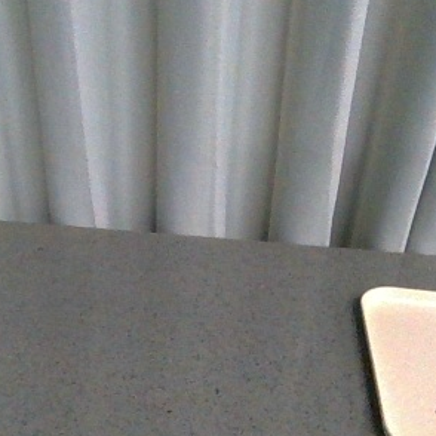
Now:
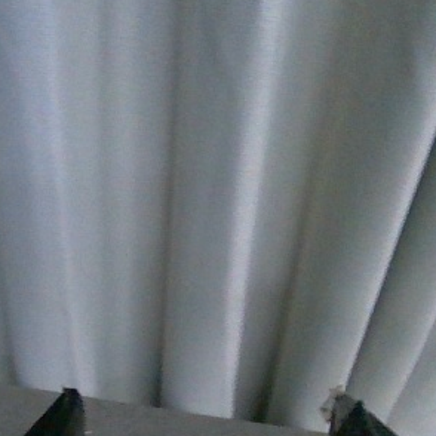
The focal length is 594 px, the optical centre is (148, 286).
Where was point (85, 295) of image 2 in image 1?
[215, 157]
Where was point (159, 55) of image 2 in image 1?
out of view
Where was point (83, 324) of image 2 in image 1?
[212, 180]
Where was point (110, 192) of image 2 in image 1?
[236, 71]
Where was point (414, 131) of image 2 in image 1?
out of view
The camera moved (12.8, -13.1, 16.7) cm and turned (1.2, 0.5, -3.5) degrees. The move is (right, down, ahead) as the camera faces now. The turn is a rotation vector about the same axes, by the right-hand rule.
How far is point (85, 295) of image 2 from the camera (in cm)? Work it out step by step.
Same point in image 1: (215, 157)
Lens distortion: small
Without the rotation = (215, 157) rotated by (-1.2, -0.5, 3.5) degrees = (217, 174)
Parallax in x = 217 − 85 = 132 px
Pixels from centre = 217 − 148 = 69 px
Depth = (focal length × move right − pixels from centre × move ahead) / parallax = (594 × 12.8 − 69 × 16.7) / 132 = (7603.2 − 1152.3) / 132 = 6450.9 / 132 = 48.9 cm
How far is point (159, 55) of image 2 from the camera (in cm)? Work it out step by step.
Same point in image 1: out of view, so can't triangulate
Estimated depth ≈ 38.4 cm
